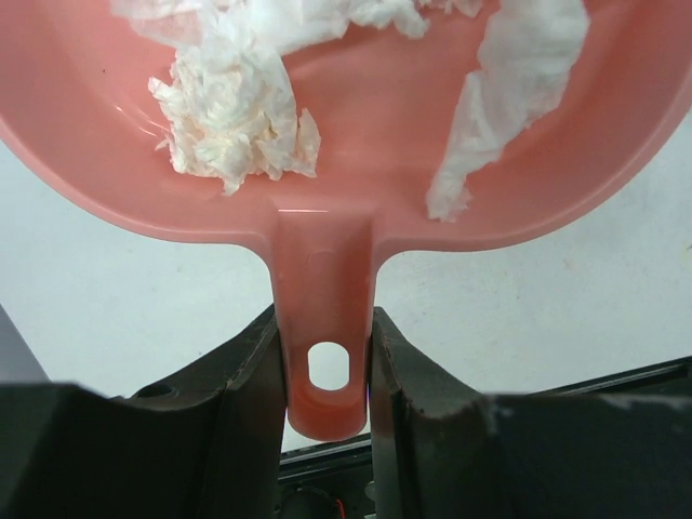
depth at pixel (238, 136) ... 108 millimetres.
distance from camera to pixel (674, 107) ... 77 millimetres.
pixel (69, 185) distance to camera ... 91 millimetres.
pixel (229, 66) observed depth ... 98 millimetres.
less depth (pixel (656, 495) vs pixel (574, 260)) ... Pixel (656, 495).
